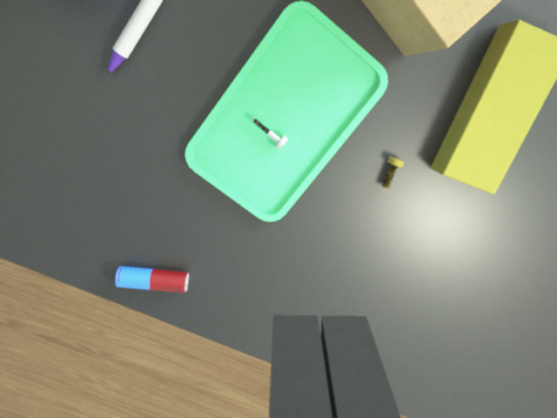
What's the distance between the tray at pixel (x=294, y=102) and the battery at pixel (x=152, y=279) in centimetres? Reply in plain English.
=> approx 22.4 centimeters
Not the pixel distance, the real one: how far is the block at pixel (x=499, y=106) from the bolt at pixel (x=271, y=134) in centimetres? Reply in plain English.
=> My estimate is 20.5 centimeters.
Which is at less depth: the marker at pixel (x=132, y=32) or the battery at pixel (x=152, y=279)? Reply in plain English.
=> The marker is nearer the lens.
